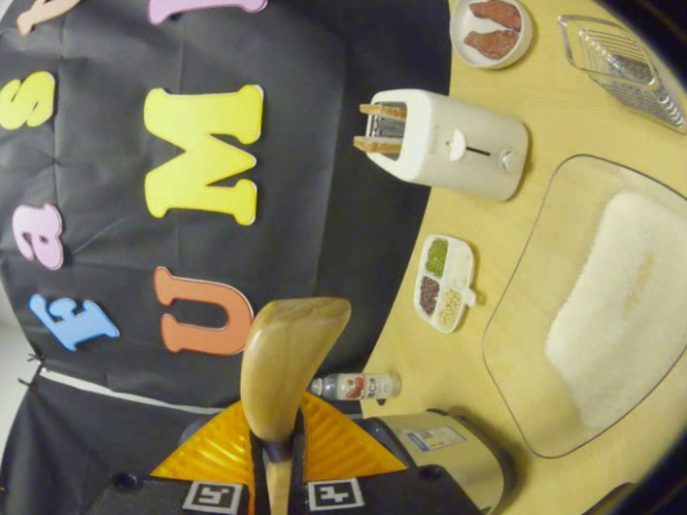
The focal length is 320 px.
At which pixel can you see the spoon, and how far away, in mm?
[290,360], 93 mm

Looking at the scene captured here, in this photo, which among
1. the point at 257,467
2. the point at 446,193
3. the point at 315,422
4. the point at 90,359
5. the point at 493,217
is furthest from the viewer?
the point at 90,359

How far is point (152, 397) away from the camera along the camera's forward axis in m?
0.743

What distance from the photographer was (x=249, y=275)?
2.373 ft

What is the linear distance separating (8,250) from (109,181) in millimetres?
518

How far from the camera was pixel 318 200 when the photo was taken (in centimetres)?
67.3

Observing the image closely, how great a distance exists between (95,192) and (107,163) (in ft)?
0.308

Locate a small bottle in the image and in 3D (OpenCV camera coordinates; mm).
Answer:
(358, 387), at (40, 285, 567)

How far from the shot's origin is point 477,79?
443 mm

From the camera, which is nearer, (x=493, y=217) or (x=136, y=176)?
(x=493, y=217)

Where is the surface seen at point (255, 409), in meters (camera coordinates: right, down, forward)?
(-0.028, 0.061, 0.095)

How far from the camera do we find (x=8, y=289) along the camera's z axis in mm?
574

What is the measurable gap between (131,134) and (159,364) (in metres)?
0.718

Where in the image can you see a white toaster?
[450, 142]

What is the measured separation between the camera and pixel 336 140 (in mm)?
615

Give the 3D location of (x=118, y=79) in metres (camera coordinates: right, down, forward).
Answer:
(-0.489, -0.501, 0.475)

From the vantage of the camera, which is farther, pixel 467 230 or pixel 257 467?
pixel 467 230

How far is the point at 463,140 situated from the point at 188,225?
624 millimetres

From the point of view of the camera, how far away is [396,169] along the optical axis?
1.261ft

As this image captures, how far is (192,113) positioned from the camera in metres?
0.554
